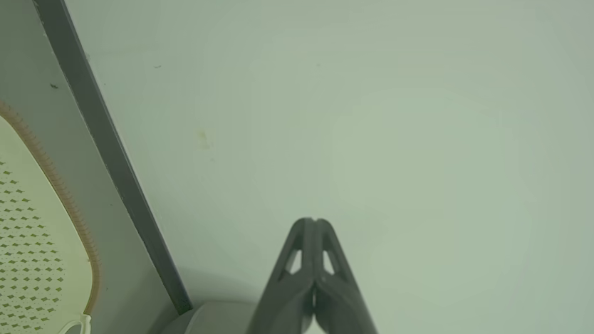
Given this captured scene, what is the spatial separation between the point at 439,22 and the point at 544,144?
253mm

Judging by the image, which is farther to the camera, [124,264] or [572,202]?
[124,264]

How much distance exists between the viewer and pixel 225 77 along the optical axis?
0.589 metres

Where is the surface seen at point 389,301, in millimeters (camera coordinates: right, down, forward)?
(206, 294, 711)

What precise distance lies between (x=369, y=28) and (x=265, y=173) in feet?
0.958

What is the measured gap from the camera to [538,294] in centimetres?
63.8

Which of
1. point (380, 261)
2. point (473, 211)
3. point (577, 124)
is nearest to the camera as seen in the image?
point (577, 124)

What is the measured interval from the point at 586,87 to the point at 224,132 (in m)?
0.564

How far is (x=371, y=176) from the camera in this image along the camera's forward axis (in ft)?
2.011

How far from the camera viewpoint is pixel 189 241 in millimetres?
732

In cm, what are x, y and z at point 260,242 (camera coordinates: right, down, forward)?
(-7.3, 15.9, 70.7)

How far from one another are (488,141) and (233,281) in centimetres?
58.2

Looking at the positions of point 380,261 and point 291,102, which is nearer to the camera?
point 291,102

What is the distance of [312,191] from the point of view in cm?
64.4

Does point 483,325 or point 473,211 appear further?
point 483,325

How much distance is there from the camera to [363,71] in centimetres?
55.2

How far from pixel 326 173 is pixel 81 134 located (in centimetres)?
44.5

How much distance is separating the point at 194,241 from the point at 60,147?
29.6 centimetres

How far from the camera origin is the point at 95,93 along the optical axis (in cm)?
62.6

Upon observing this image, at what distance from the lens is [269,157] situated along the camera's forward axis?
0.631m

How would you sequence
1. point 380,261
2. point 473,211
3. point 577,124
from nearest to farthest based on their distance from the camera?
point 577,124 → point 473,211 → point 380,261

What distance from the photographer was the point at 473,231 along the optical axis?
613 mm

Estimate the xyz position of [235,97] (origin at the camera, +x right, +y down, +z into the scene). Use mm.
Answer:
(-99, -113, 598)
